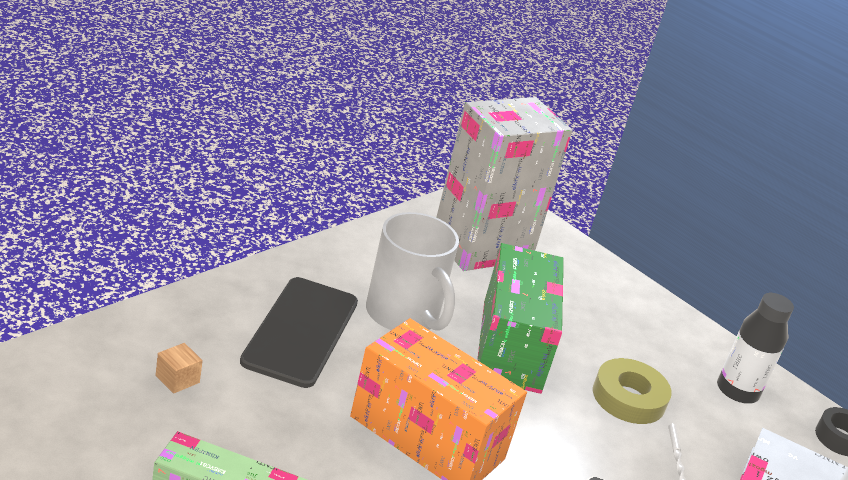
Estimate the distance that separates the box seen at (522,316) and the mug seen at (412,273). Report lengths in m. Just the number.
0.11

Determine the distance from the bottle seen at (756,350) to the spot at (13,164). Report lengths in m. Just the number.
1.73

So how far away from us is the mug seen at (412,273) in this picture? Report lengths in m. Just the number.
1.10

